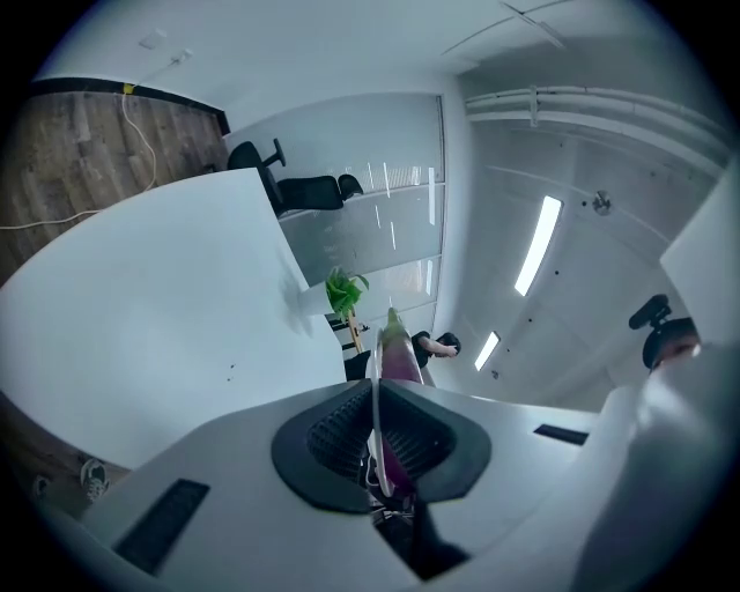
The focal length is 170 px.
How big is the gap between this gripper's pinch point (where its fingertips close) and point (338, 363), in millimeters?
732

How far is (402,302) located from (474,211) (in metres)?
1.927

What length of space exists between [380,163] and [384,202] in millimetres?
466

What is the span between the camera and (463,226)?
239.7 centimetres

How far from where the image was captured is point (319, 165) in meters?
1.591

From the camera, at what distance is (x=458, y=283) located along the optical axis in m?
3.156

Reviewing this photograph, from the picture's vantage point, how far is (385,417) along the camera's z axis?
0.300 ft

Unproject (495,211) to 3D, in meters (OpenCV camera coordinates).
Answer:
(1.839, -1.240, 2.143)

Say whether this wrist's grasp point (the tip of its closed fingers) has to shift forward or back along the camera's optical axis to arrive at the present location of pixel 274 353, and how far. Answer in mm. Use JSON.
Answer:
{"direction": "forward", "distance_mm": 192}

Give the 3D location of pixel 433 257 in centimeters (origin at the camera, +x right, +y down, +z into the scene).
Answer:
(97.5, -58.9, 267.1)

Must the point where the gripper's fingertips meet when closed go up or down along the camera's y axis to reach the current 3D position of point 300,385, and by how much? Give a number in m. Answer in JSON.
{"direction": "down", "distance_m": 0.155}

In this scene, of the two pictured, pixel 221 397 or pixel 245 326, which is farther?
pixel 245 326

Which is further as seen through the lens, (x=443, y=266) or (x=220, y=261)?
(x=443, y=266)

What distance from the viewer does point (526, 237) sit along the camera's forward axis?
1.886 metres

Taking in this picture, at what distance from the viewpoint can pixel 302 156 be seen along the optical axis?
4.873 ft

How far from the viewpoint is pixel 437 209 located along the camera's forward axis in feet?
7.213

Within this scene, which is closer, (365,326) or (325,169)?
(325,169)

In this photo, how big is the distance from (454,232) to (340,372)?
2.566m

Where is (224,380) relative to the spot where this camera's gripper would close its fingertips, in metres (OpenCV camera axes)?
(-0.187, 0.053, 0.053)

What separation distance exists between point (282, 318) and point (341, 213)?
1.903 m

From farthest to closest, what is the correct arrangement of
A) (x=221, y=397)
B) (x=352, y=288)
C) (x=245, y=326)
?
(x=352, y=288) > (x=245, y=326) > (x=221, y=397)

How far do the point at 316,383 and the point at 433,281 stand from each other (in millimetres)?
2873

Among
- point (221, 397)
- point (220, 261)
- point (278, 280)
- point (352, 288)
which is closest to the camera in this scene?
point (221, 397)

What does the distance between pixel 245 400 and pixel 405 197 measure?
2.355 metres

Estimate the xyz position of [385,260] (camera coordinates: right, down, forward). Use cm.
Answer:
(20.1, -49.0, 252.1)

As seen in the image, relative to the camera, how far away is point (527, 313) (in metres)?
2.390

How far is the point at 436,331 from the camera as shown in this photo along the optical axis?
400.6 cm
